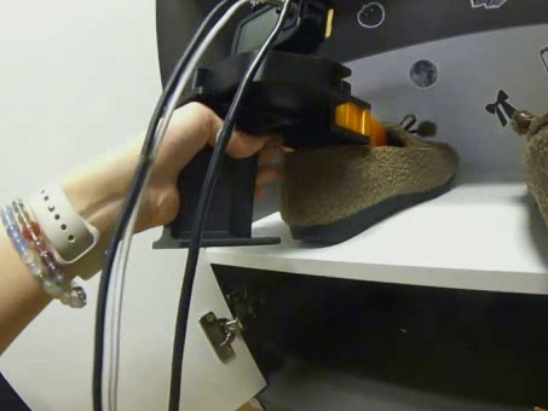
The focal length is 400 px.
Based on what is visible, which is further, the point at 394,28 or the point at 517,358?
the point at 394,28

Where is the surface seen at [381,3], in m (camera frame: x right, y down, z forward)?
(0.115, -0.321, 0.453)

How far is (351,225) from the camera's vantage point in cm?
30.6

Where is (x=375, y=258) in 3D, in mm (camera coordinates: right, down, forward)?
(66, 39, 246)

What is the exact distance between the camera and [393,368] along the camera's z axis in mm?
372

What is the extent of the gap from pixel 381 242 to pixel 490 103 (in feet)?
0.872

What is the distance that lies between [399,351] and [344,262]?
0.728 feet

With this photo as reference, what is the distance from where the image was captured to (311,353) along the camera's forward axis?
45.7cm

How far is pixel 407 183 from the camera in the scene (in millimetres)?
330

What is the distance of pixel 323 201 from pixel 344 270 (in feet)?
0.220

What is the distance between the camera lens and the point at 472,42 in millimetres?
382

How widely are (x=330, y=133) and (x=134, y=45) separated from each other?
253mm

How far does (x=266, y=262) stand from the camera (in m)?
0.324

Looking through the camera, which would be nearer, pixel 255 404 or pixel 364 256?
pixel 364 256

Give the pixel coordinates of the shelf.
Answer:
[477, 247]

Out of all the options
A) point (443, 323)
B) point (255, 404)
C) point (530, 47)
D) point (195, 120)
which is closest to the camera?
point (195, 120)

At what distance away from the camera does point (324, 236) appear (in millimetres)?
302

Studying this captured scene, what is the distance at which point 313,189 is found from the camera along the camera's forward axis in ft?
0.975
